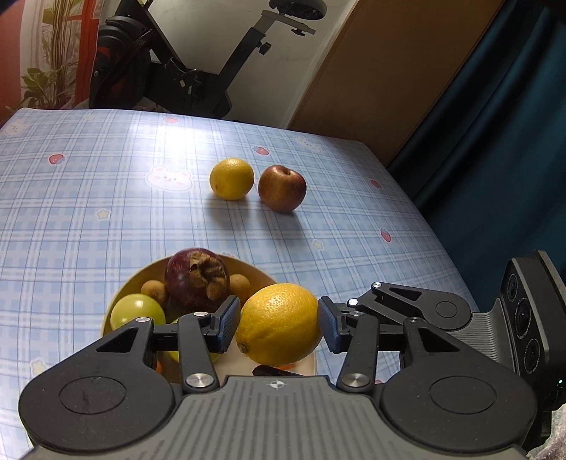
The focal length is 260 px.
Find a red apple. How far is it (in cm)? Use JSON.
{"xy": [282, 187], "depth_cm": 33.3}
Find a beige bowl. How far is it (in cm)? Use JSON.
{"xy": [232, 363], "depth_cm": 22.4}
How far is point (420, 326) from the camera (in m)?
0.082
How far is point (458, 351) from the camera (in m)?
0.062
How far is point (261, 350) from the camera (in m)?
0.144
